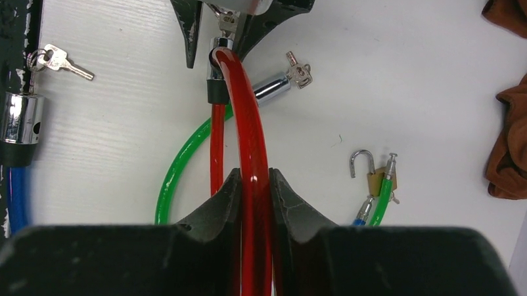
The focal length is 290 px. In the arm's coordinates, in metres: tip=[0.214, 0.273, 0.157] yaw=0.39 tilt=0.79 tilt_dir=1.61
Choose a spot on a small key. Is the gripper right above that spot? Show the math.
Small key: at (57, 62)
Spot straight below the gripper: (217, 141)
Gap right in the picture ≈ -0.127 m
Gap up in the picture ≈ 0.069 m
Picture right, in the arm's axes = (cos(yaw), sin(yaw)) = (cos(0.39), sin(0.39)) = (0.925, 0.380)
Picture up, in the arm's axes = (-sin(yaw), cos(yaw)) = (-0.380, 0.925)
Move = gap right · picture right + gap up · picture up = -0.127 · (0.925, 0.380) + 0.069 · (-0.380, 0.925) = (-0.144, 0.016) m
New position = tip + move = (0.214, 0.273) + (-0.144, 0.016) = (0.070, 0.289) m
Distance to move = √((-0.144)² + 0.016²) = 0.145 m
Lined up (within 0.02 m)? 0.145 ≥ 0.02, so no
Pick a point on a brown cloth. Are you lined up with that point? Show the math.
Brown cloth: at (512, 9)
Spot straight below the gripper: (217, 141)
Gap right in the picture ≈ 0.391 m
Gap up in the picture ≈ 0.149 m
Picture right, in the arm's axes = (cos(yaw), sin(yaw)) = (cos(0.39), sin(0.39)) = (0.925, 0.380)
Picture up, in the arm's axes = (-sin(yaw), cos(yaw)) = (-0.380, 0.925)
Move = gap right · picture right + gap up · picture up = 0.391 · (0.925, 0.380) + 0.149 · (-0.380, 0.925) = (0.305, 0.286) m
New position = tip + move = (0.214, 0.273) + (0.305, 0.286) = (0.519, 0.559) m
Distance to move = √(0.305² + 0.286²) = 0.418 m
Lined up (within 0.02 m)? 0.418 ≥ 0.02, so no
